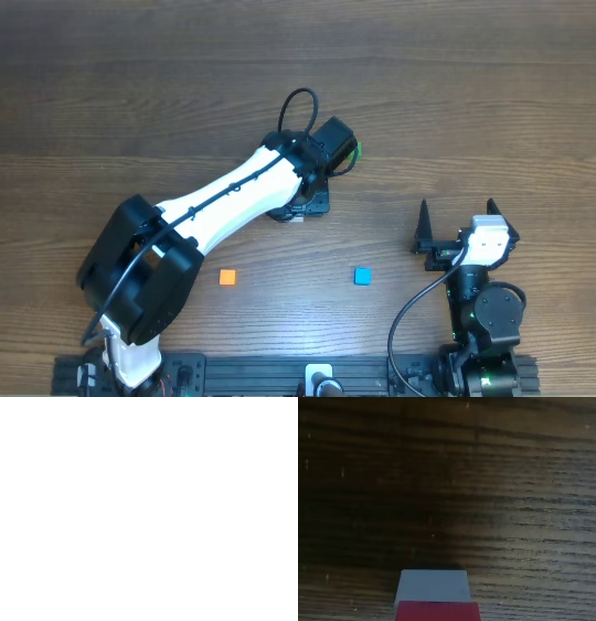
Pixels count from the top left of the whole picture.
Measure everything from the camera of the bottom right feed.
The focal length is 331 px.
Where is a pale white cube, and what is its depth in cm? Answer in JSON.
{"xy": [433, 587], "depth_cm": 11.8}
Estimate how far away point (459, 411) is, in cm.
11.2
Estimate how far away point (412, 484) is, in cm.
12.1
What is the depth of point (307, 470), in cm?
11.9
